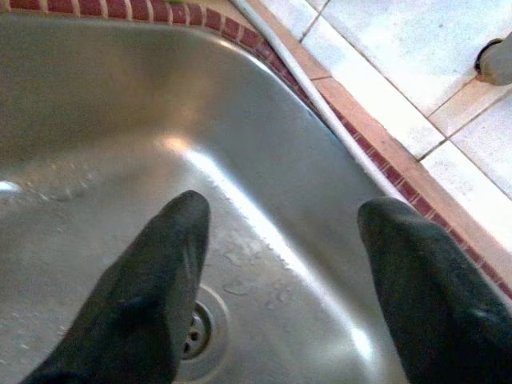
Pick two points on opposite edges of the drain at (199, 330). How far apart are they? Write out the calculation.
True span ≈ 4.0 cm
Edges: (192, 357), (205, 310)
Apparent span = √((205 − 192)² + (357 − 310)²) = 49 px
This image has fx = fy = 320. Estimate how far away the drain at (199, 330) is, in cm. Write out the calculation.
Depth = focal length × true span ÷ apparent span = 320 × 4.0 ÷ 49 = 26.1 cm
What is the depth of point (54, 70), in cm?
21.1
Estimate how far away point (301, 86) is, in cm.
29.9
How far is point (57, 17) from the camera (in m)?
0.19
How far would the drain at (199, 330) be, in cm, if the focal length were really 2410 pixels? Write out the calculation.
Depth = focal length × true span ÷ apparent span = 2410 × 4.0 ÷ 49 = 196.7 cm
